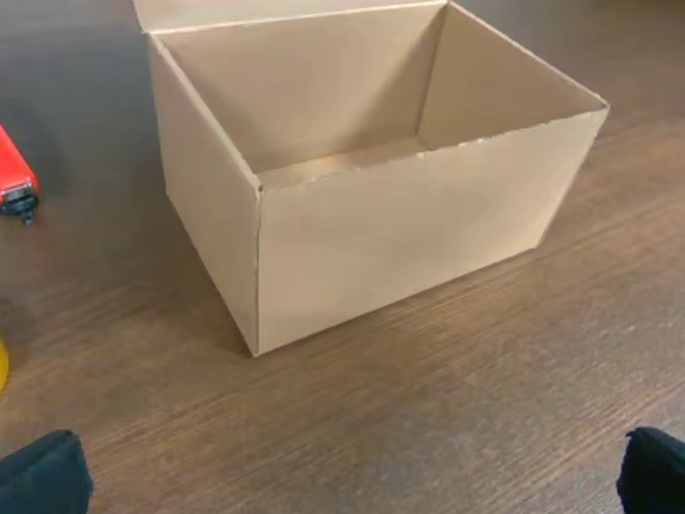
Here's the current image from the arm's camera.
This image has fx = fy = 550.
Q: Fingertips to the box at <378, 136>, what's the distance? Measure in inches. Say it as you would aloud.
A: thirteen inches
